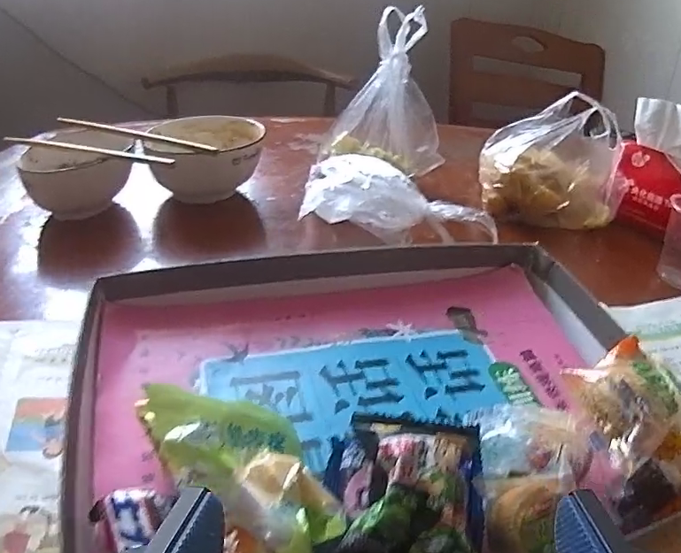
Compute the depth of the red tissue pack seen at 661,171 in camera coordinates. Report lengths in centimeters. 50.6 centimeters.
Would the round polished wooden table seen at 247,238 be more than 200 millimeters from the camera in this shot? yes
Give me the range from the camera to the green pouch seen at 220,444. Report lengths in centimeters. 20.5 centimeters from the camera.
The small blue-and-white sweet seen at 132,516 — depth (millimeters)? The depth is 189 millimeters.
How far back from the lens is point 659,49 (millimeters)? 1023 millimeters, roughly.
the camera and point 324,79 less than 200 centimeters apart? yes
